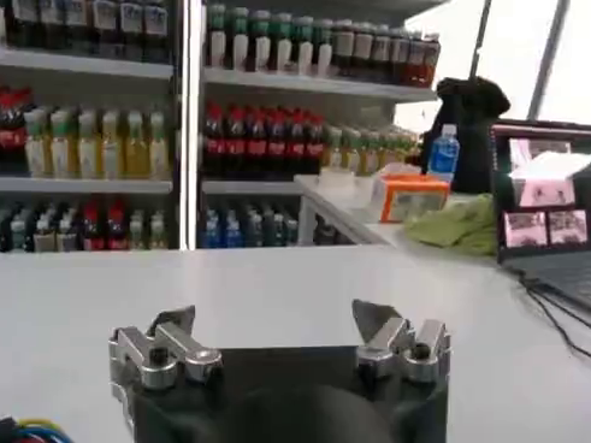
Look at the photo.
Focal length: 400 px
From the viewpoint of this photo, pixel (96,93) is 146.0 centimeters away.
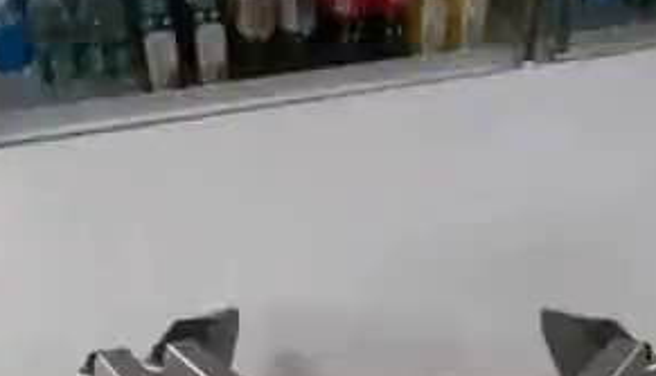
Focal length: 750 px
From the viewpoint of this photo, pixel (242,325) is 25.4 centimeters away.
